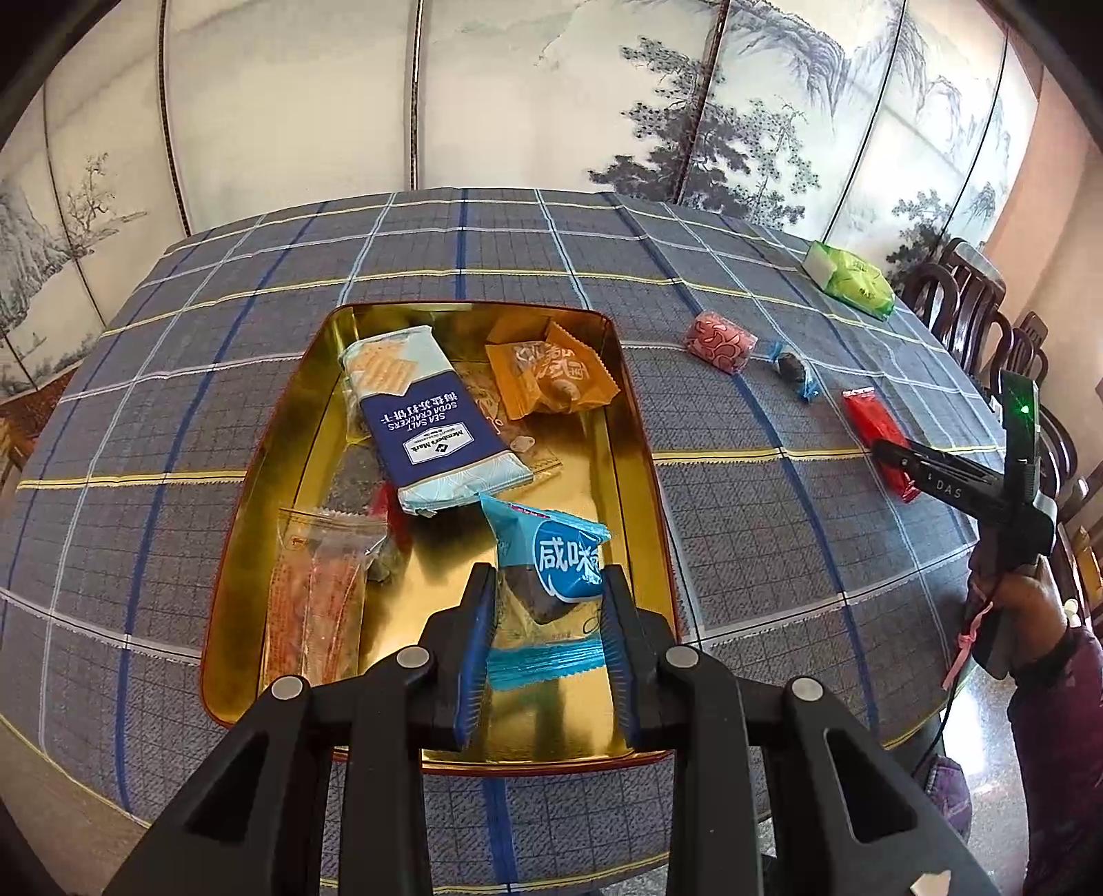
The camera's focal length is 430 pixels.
(1) What's the orange packet at 549,376's width?
Solution: 2.4 inches
(2) Can you see whether the soda cracker pack at 428,421 or the orange packet at 549,376 is farther from the camera?
Solution: the orange packet
(3) Tell me which of the blue snack packet at 552,559 and the table at 759,552 is more distant from the lens.
Solution: the table
(4) The gold tin at 642,442 is how far from the camera?
Solution: 7.7 inches
